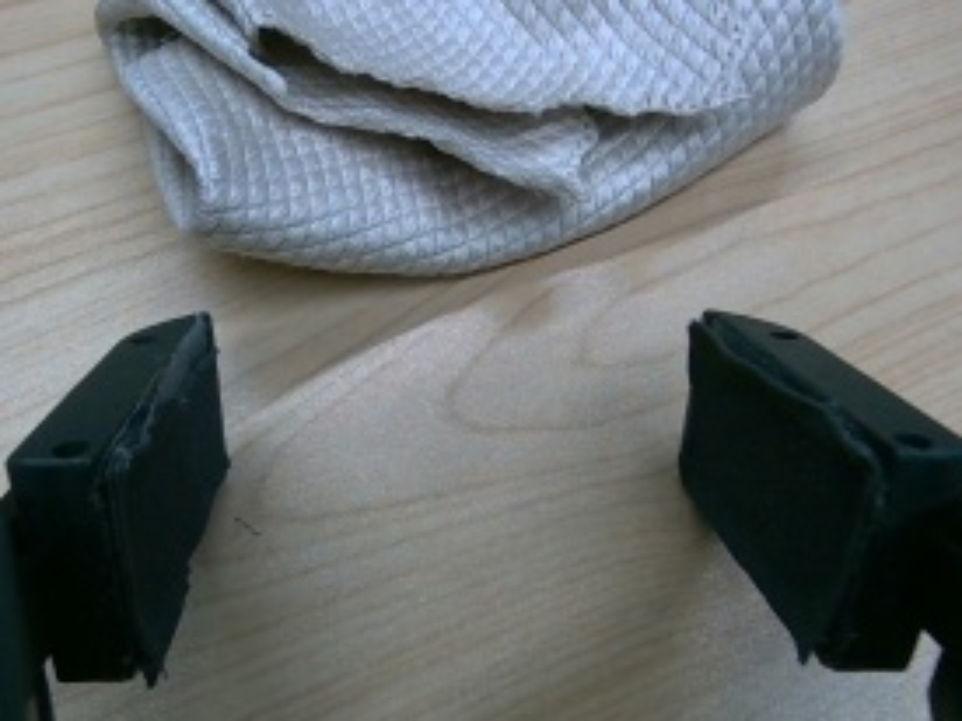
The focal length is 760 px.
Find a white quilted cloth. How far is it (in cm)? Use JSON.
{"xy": [418, 120], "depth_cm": 10.6}
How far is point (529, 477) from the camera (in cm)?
10.4
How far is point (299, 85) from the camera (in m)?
0.106
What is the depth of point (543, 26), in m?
0.110
